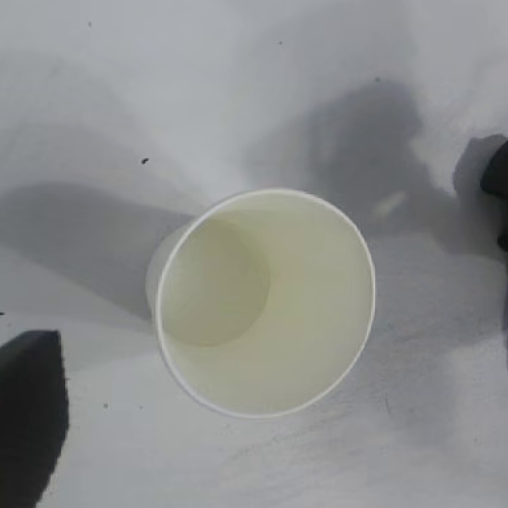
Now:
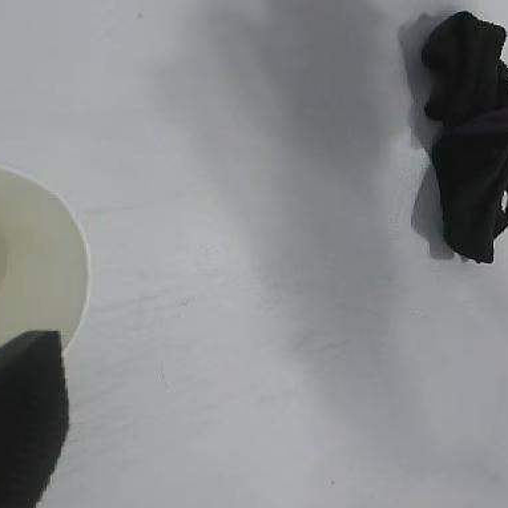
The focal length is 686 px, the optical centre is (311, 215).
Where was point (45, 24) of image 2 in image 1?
[308, 87]
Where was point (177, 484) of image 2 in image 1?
out of view
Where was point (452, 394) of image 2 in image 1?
out of view
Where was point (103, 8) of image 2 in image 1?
[353, 73]
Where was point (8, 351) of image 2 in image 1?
on the gripper
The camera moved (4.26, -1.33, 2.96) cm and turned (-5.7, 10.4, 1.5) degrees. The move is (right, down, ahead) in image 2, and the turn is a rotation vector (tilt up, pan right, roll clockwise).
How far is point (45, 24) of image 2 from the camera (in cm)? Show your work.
Match in image 1: (308, 87)
Lens distortion: small
Corrected for the turn = (308, 87) rotated by (5.7, -10.4, -1.5) degrees = (176, 13)
Disparity in x = 176 - 45 = 131 px
Pixels from centre = 176 - 311 = -135 px
Depth = (focal length * move right - pixels from centre * move ahead) / disparity = (686 * 4.26 - (-135) * 2.96) / 131 = (2922.36 - (-399.6)) / 131 = 3321.96 / 131 = 25.4 cm
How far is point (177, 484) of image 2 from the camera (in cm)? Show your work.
Match in image 1: out of view, so can't triangulate
Depth ≈ 30.0 cm
